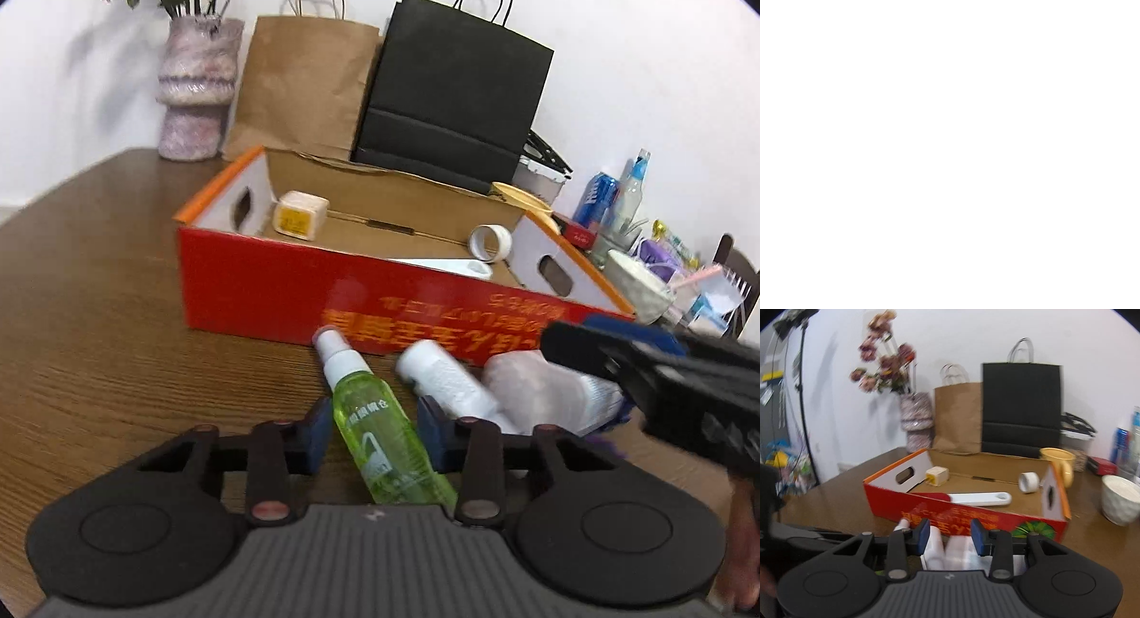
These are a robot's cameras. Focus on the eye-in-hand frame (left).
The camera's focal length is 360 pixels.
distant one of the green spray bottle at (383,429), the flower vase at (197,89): flower vase
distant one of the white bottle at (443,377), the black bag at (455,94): black bag
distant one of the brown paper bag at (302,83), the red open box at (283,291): brown paper bag
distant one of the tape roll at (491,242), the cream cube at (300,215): tape roll
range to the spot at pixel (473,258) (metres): 0.415
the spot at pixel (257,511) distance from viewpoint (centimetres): 5.7
